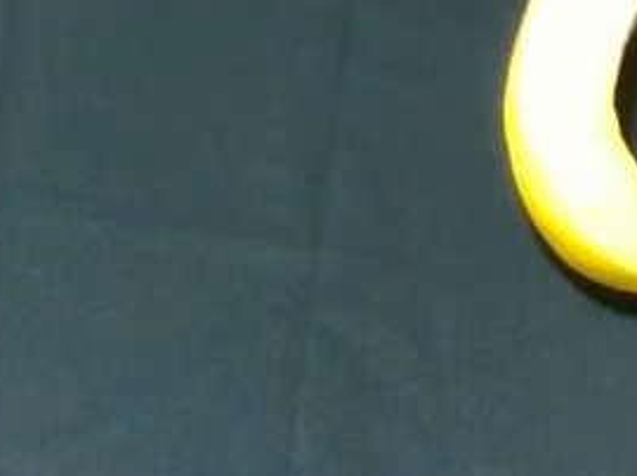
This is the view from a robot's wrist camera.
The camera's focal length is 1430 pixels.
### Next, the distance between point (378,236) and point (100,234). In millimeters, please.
80 mm.

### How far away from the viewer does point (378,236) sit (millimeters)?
414 mm.

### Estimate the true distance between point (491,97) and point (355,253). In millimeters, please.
73 mm.

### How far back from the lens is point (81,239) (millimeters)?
407 mm.

